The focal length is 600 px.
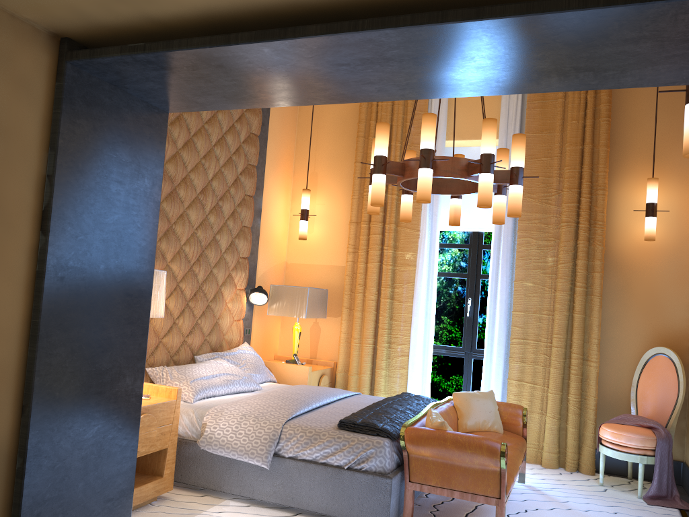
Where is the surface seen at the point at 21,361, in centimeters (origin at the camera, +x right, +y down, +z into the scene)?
(-113, 32, 209)

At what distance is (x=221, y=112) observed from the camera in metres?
5.09

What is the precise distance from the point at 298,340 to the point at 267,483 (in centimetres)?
229

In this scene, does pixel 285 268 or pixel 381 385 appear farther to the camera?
pixel 285 268

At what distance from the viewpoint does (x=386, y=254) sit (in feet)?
19.4

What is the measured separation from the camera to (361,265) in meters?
5.97

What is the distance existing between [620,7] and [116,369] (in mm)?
2182

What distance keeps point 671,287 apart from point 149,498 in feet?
14.6

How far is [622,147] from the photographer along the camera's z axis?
5382 mm

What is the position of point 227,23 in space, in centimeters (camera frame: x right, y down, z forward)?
(-38, -81, 195)

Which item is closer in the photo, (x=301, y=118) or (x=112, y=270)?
(x=112, y=270)

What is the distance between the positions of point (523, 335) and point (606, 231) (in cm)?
119

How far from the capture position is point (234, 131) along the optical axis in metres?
5.28

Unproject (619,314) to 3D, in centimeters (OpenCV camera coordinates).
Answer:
(244, 39, 529)

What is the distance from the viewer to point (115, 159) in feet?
7.87

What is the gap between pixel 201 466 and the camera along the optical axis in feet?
12.7

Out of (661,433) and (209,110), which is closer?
(209,110)

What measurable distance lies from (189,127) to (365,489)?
302 cm

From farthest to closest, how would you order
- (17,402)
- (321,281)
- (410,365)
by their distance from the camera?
(321,281), (410,365), (17,402)

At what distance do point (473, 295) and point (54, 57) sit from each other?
15.1 feet

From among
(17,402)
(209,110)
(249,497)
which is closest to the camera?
(17,402)

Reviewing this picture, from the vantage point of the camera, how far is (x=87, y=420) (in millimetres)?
2331

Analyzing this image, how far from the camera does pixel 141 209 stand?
2554mm
